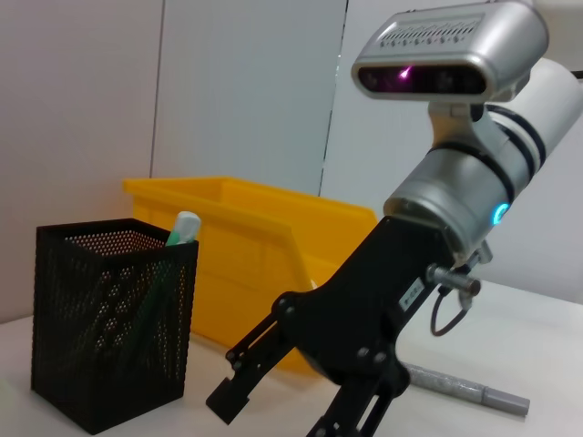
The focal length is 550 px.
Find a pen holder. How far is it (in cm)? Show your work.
Location: (114, 290)
Opposite edges: (34, 323), (188, 329)
Apparent size = √((188 − 34)² + (329 − 323)²) = 154 px
Real size ≈ 9.5 cm
Depth = focal length × real size ÷ apparent size = 550 × 9.5 ÷ 154 = 33.9 cm
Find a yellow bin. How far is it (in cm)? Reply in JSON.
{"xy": [270, 240], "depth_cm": 41.3}
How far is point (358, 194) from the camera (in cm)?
90.1
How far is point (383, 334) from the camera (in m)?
0.258
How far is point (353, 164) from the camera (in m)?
0.897
